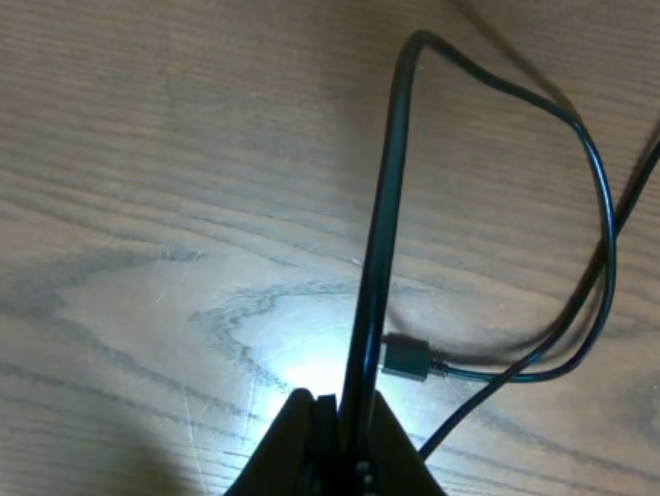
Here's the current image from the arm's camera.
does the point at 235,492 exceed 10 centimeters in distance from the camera no
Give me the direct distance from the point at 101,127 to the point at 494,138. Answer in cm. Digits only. 17.8
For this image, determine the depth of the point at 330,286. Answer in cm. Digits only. 23.4
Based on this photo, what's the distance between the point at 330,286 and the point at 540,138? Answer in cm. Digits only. 11.7
